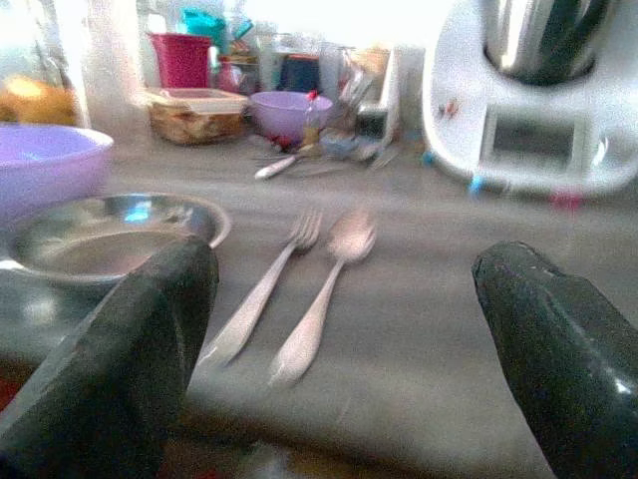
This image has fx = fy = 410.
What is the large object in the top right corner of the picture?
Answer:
It is a white appliance with a dark rectangular panel and a metal container.
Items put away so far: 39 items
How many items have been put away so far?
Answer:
39 items
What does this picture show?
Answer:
A blurry view of a cluttered kitchen counter with cutlery, bowls, containers and a white appliance, seen between two dark gripper fingers.
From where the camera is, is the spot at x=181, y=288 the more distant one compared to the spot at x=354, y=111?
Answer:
no
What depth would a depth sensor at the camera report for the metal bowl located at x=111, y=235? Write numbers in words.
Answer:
three hundred fifteen millimetres
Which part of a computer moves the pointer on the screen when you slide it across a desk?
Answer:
The mouse
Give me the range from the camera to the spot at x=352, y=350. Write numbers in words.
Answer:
two hundred fifteen millimetres
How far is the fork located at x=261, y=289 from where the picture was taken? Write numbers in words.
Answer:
two hundred fifty-six millimetres
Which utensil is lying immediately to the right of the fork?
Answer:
A spoon
